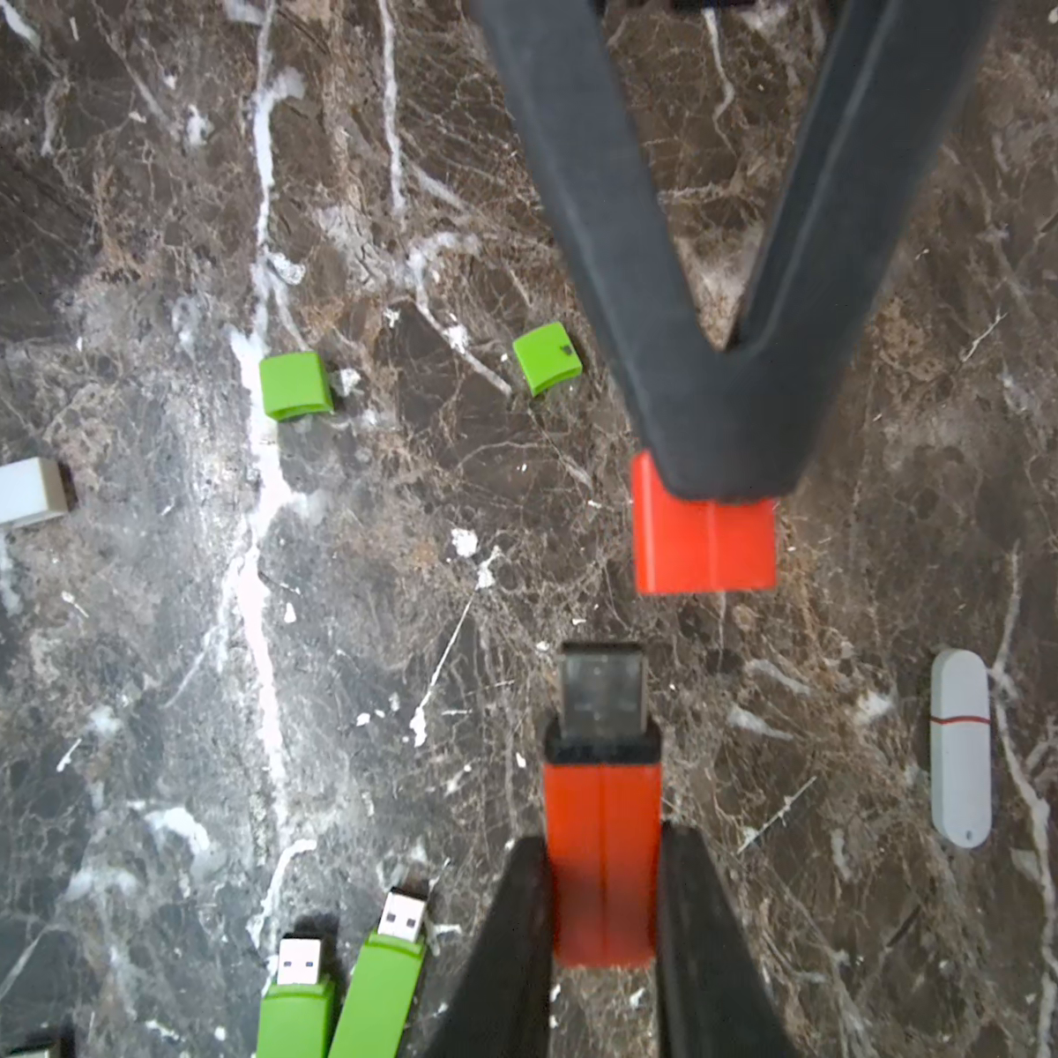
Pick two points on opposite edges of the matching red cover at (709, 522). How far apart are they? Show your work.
Actual span ≈ 1.7 cm
Edge pixels: (633, 522), (775, 522)
Span in the image = 775 - 633 = 142 px
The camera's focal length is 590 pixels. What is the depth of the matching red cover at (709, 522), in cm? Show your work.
Depth = focal length × actual span / span in the image = 590 × 1.7 / 142 = 7.1 cm
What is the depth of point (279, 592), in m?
0.19
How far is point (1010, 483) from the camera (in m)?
0.22
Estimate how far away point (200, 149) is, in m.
0.20
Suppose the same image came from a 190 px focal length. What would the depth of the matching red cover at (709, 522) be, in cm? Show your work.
Depth = focal length × actual span / span in the image = 190 × 1.7 / 142 = 2.3 cm
